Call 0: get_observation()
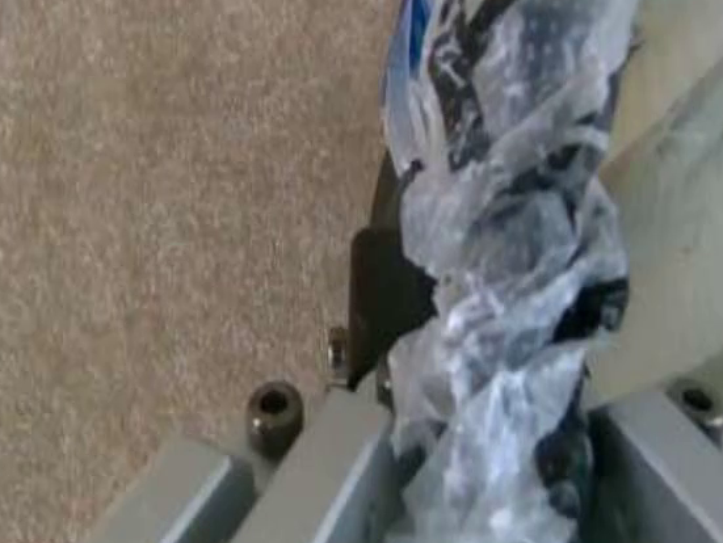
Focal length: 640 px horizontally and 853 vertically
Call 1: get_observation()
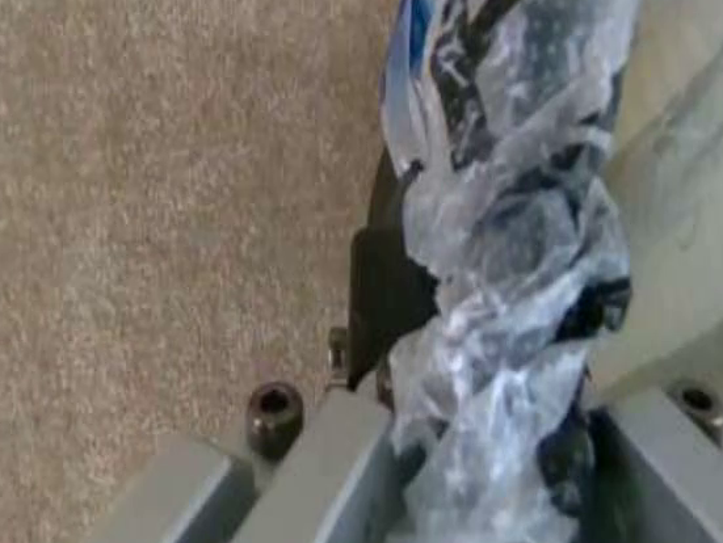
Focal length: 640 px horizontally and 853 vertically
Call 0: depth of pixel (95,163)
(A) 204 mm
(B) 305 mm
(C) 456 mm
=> B
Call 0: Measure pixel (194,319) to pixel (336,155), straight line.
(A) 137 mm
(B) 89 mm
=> B
